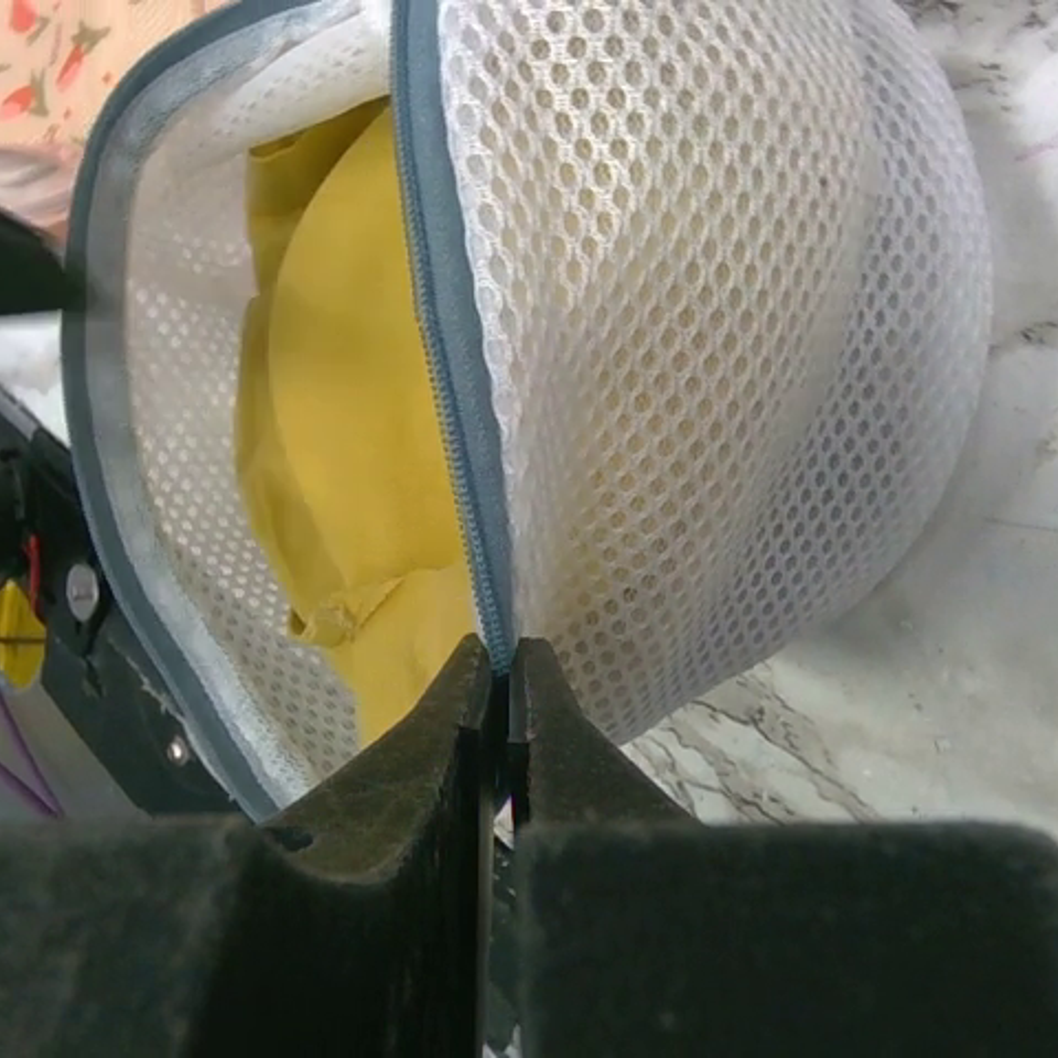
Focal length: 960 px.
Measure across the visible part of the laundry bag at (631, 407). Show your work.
True size ≈ 18.6 cm
Edges: (69, 407), (973, 407)
Apparent size = 973 − 69 = 904 px
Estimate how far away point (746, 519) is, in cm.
15.4
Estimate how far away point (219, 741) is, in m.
0.189
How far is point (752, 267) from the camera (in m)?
0.139
